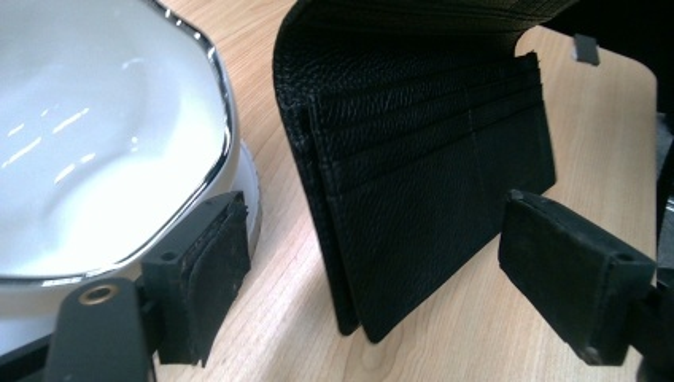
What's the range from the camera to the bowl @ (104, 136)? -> Approximately 0.187 m.
